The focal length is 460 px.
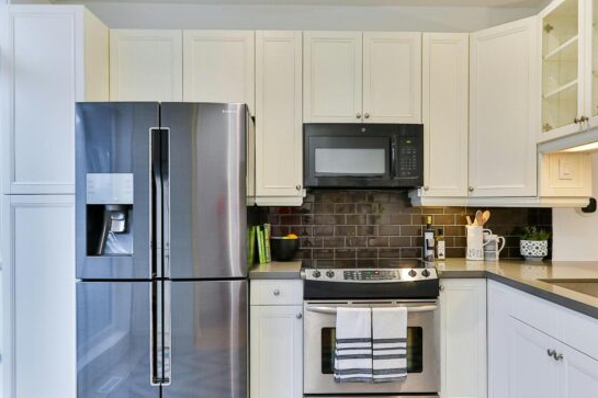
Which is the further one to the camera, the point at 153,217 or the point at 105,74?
the point at 105,74

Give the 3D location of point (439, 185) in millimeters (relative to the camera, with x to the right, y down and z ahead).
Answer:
(909, -85, 2894)

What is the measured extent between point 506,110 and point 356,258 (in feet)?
4.42

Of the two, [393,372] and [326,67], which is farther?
[326,67]

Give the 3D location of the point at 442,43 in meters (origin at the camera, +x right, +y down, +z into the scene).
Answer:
(0.92, -0.99, 2.90)

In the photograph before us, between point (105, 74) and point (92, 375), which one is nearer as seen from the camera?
point (92, 375)

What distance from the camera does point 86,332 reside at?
2.55 m

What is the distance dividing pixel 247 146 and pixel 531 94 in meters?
1.69

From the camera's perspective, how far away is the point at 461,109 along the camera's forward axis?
9.47 feet

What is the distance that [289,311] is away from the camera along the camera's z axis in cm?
263

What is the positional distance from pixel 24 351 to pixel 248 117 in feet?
5.96

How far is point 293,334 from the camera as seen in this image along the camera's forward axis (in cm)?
262

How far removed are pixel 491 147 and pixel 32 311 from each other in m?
2.85

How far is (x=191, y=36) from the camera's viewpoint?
118 inches

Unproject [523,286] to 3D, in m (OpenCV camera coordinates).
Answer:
(1.07, 0.41, 2.07)

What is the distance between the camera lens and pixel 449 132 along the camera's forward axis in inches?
114

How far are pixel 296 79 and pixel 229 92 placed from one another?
1.41 feet

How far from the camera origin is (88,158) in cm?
257

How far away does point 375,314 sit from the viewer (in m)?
2.46

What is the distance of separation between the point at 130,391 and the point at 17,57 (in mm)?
1960

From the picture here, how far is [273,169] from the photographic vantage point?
295 cm
